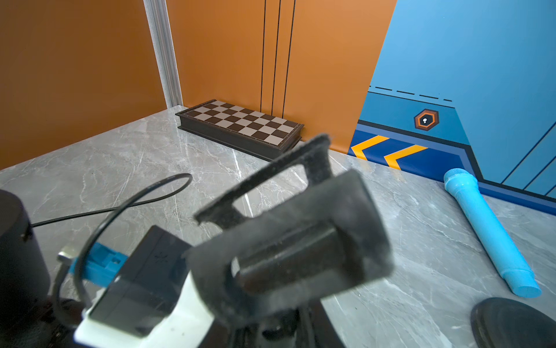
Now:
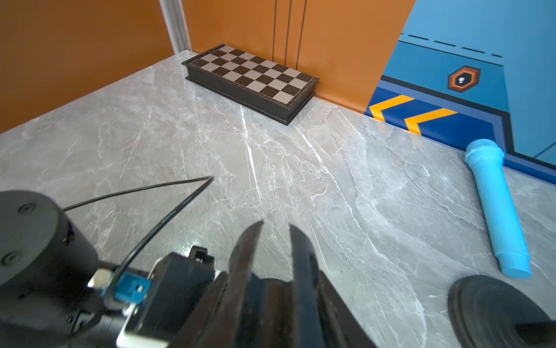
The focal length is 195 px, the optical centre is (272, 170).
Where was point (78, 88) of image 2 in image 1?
[65, 137]
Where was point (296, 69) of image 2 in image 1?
[282, 117]
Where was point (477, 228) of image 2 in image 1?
[476, 250]
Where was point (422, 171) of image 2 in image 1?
[410, 200]
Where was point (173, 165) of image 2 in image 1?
[163, 206]
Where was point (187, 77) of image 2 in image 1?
[179, 127]
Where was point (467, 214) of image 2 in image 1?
[462, 237]
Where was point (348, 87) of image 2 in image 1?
[330, 131]
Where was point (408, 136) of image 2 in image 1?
[390, 170]
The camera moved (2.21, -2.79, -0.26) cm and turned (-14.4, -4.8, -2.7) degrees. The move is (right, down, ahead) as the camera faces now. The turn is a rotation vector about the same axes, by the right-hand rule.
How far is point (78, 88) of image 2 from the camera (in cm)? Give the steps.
Same point in image 1: (65, 137)
Lens distortion: small
Corrected for the turn = (65, 137) rotated by (14.4, 4.8, 2.7) degrees = (85, 79)
Shift in y = 79 - 88 = -9 px, too small to triangulate
Depth ≈ 47.2 cm
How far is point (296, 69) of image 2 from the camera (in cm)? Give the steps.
Same point in image 1: (282, 117)
Lens distortion: small, but non-square pixels can throw off triangulation
Depth ≈ 52.1 cm
